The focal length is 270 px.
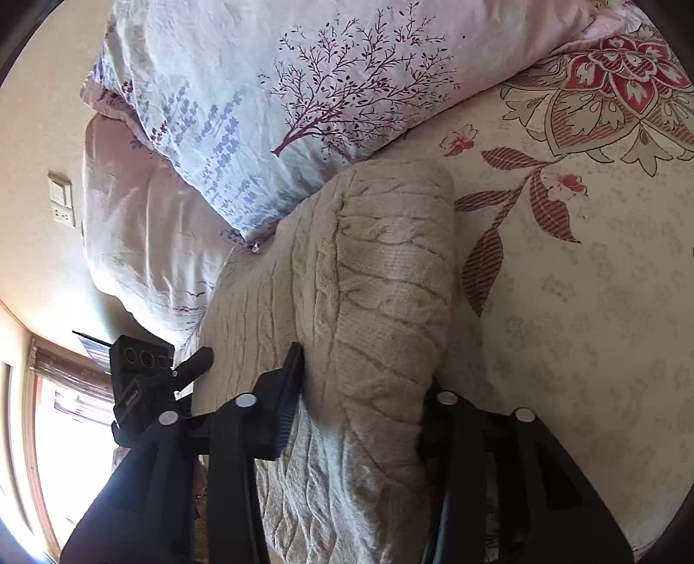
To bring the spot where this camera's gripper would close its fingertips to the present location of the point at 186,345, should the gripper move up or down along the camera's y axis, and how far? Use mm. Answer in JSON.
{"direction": "down", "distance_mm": 132}

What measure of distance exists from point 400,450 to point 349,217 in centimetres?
9.5

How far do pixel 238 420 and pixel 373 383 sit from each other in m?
0.044

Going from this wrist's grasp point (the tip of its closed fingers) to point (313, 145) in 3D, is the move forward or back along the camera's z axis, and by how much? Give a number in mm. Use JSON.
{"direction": "forward", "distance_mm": 38}

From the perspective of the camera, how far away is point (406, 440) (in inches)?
2.87

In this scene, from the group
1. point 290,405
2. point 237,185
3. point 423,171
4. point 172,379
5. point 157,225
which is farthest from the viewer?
point 157,225

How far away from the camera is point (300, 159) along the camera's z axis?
179mm

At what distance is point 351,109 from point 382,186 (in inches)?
2.61

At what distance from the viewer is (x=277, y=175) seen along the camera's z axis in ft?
0.637

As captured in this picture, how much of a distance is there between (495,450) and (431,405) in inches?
1.11

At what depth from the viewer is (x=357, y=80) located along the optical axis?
0.395ft

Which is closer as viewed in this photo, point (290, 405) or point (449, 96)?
point (290, 405)

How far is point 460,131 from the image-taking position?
136 mm

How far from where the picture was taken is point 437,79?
0.111m

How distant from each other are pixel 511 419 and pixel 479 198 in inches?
3.92

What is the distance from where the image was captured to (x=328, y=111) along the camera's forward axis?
0.467 ft

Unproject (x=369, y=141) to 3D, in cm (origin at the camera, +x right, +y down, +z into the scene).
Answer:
(1.5, -9.6, 16.4)

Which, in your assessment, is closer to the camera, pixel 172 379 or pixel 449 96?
pixel 449 96

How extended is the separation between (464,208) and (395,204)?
1.64 inches

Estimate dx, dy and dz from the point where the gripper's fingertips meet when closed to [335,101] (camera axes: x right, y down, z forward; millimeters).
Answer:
(-8, -145, 6)

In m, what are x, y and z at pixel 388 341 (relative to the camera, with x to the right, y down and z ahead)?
(0.014, 0.020, 0.086)

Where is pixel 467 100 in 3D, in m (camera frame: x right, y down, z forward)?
(0.080, -0.121, 0.135)

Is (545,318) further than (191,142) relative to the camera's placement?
No

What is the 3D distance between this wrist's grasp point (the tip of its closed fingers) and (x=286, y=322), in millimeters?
35

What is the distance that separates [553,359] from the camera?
69 mm

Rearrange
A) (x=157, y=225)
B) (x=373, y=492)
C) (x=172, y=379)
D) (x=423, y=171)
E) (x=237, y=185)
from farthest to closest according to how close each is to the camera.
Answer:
(x=157, y=225)
(x=237, y=185)
(x=172, y=379)
(x=423, y=171)
(x=373, y=492)

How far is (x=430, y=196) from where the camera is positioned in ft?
0.341
